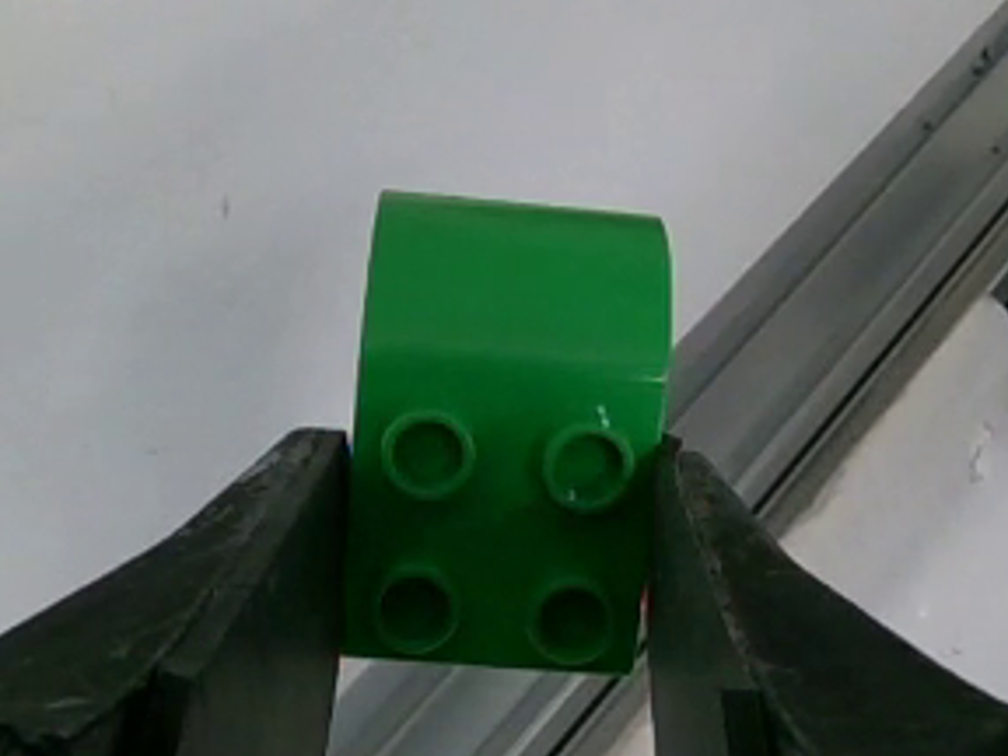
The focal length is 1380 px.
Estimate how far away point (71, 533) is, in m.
0.301
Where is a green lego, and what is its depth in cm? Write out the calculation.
Location: (516, 320)
Endpoints: (487, 664), (529, 207)
Size in pixels = √((529 − 487)² + (664 − 207)²) = 459 px
Real size ≈ 4.8 cm
Depth = focal length × real size ÷ size in pixels = 1380 × 4.8 ÷ 459 = 14.4 cm
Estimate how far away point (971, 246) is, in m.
0.483
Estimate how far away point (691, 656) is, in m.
0.090
